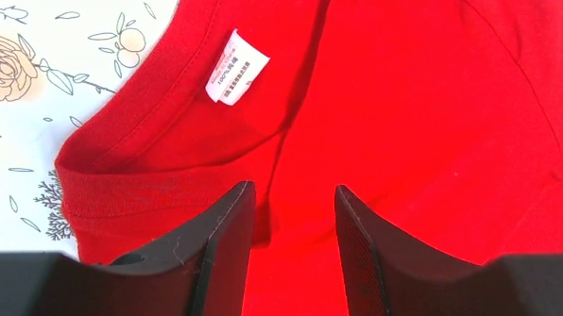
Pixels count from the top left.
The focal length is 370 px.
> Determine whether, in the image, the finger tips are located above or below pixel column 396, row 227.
above
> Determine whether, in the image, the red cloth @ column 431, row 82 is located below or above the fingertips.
above
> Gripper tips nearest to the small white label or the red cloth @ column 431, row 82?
small white label
